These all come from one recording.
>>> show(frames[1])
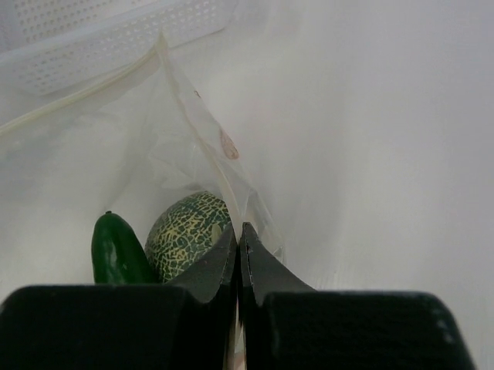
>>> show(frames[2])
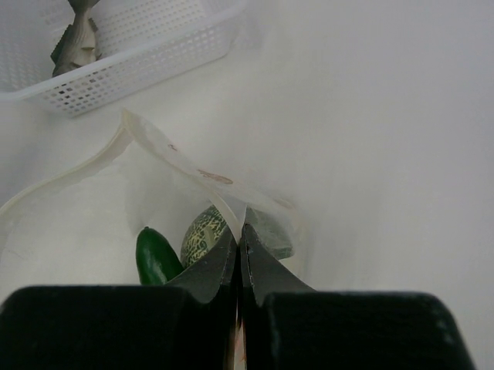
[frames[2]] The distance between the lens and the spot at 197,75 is 0.470 m.
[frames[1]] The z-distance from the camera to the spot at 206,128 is 0.378 m.
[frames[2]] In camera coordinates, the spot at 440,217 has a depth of 0.363 m.
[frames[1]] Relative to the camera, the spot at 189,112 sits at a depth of 0.391 m.
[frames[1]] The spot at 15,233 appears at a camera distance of 0.347 m.
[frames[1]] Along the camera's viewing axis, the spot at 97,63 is 0.367 m out.
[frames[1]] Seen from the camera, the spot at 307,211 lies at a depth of 0.351 m.
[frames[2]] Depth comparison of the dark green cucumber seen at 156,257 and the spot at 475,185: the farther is the spot at 475,185.
